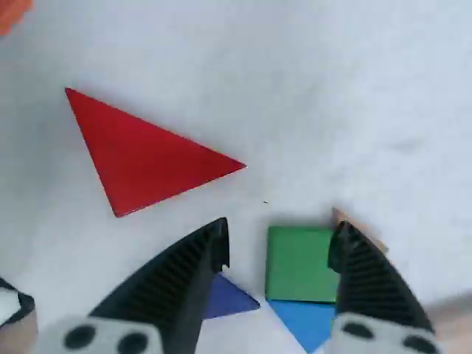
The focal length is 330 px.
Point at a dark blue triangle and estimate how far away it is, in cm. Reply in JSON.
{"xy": [230, 299], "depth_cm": 17.4}
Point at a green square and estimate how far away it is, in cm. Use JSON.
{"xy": [296, 261], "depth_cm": 17.3}
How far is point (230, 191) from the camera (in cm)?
17.0
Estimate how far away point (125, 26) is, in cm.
16.2
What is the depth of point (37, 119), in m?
0.160
